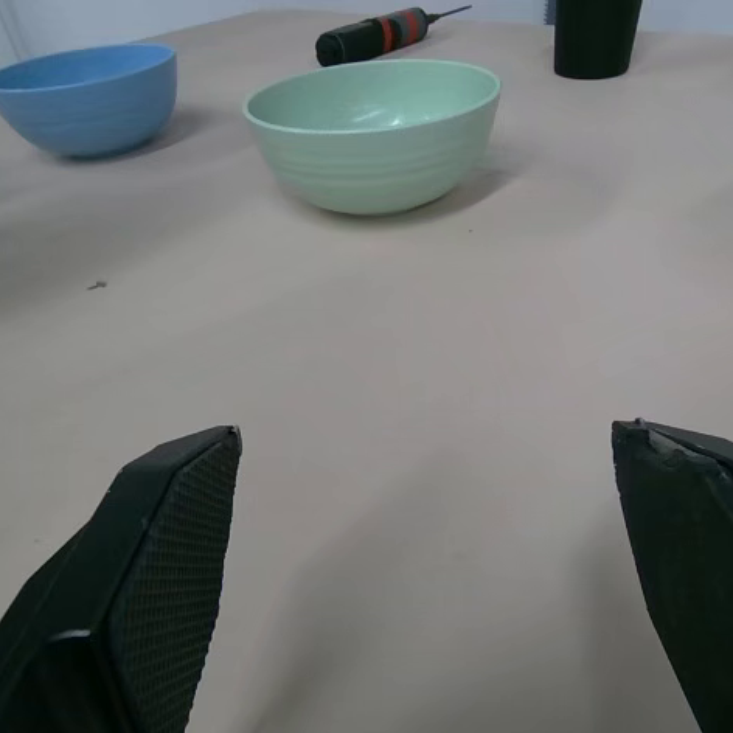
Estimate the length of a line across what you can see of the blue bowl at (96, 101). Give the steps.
True size ~ 10.9 cm
Edges: (2, 115), (175, 90)
Size in the image = sqrt((175 - 2)**2 + (115 - 90)**2) = 175 px
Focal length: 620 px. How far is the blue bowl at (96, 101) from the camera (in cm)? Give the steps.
Distance from the camera = focal length * true size / size in the image = 620 * 10.9 / 175 = 38.6 cm
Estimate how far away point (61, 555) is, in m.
0.064
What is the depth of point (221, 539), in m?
0.092
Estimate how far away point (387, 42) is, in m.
0.589
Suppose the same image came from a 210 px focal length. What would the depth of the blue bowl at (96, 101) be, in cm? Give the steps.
Distance from the camera = focal length * true size / size in the image = 210 * 10.9 / 175 = 13.1 cm
